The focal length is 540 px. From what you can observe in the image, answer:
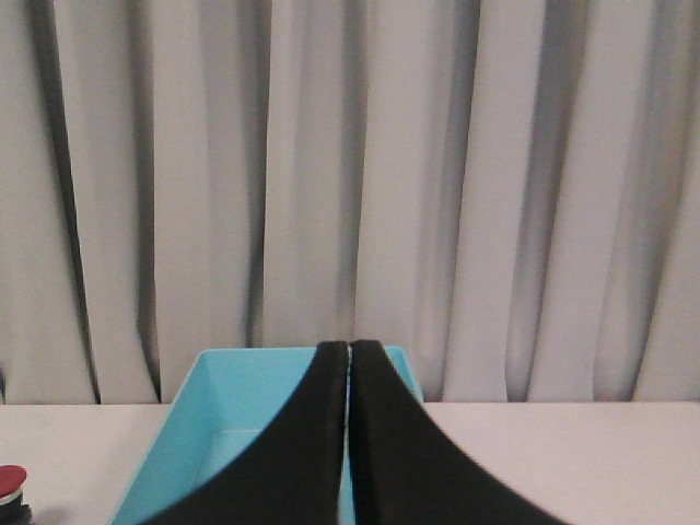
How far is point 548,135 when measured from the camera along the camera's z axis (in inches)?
24.36

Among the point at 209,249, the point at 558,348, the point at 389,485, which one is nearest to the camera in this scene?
the point at 389,485

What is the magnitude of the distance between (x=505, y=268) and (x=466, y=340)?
0.103m

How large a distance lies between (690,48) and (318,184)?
0.424 meters

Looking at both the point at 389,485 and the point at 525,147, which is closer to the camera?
the point at 389,485

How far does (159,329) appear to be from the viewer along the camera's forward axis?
0.657m

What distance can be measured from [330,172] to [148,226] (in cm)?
22.9

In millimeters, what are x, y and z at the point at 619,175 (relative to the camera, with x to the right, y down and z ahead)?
(303, -83, 603)

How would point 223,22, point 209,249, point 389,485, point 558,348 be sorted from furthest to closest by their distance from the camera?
1. point 558,348
2. point 209,249
3. point 223,22
4. point 389,485

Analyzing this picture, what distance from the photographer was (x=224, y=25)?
1.825 ft

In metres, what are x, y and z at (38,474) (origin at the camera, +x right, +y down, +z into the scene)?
(-0.320, 0.233, 0.564)

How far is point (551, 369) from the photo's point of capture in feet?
2.255

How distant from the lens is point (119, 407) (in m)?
0.688

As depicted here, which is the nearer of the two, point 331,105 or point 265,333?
point 331,105

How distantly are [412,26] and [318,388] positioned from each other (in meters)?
0.526

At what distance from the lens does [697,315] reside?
665 mm

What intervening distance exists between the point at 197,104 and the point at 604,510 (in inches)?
22.66

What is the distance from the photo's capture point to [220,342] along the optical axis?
66.1 cm

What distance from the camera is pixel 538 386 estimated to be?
69.8 centimetres

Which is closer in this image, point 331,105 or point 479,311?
point 331,105

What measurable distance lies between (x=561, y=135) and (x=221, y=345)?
0.472m

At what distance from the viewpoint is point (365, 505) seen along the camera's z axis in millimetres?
77

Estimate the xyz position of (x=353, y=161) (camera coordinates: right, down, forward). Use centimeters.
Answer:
(0.8, -10.2, 61.7)
